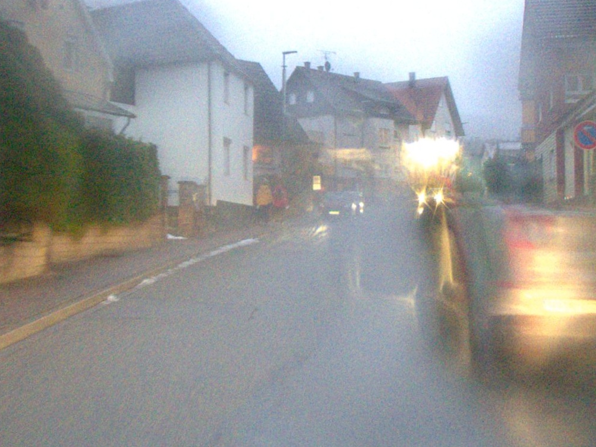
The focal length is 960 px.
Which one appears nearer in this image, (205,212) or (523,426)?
(523,426)

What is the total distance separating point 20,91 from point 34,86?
40cm

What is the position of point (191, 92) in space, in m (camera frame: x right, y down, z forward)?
(-3.88, -4.54, 34.55)

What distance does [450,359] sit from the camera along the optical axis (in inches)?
374

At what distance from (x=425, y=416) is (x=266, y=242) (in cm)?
2333

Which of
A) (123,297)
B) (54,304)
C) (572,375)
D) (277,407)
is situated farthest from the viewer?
(123,297)

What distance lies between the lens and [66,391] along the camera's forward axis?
7394mm

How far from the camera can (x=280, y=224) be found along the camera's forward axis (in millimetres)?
39624

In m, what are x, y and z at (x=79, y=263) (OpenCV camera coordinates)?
(-4.01, 0.71, 17.51)

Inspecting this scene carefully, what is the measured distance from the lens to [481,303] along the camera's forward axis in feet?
31.2

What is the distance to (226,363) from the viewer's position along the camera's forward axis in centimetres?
881

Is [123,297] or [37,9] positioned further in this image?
[37,9]

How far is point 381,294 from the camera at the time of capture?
1563 cm

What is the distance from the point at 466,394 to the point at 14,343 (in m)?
4.43

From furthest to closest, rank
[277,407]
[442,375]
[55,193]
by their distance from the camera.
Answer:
[55,193] > [442,375] > [277,407]

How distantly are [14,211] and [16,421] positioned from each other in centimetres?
849

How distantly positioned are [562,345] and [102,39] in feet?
87.9

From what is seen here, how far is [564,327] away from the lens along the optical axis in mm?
9265

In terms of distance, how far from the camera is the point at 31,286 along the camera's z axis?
1445cm

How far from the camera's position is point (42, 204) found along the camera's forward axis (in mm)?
14654

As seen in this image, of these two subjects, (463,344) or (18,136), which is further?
(18,136)

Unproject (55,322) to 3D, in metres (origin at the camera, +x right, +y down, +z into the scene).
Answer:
(-2.75, 1.07, 10.85)

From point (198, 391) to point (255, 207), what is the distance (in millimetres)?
32349
